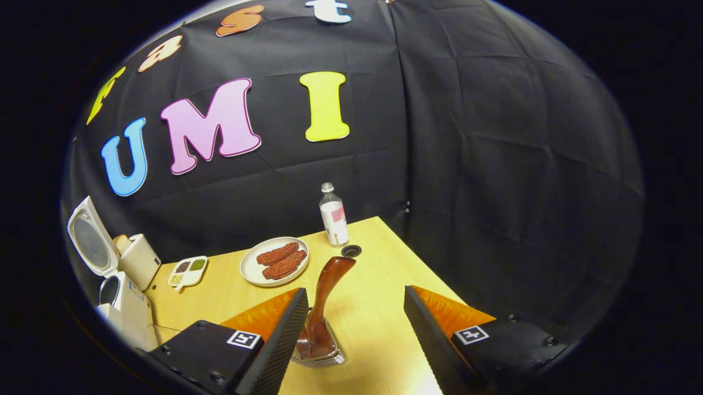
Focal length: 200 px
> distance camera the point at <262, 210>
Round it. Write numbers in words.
sixty-five centimetres
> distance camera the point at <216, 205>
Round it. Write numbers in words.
fifty-six centimetres
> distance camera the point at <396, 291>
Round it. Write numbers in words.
thirty-four centimetres
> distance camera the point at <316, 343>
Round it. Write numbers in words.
seventeen centimetres
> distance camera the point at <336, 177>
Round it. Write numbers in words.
seventy-four centimetres
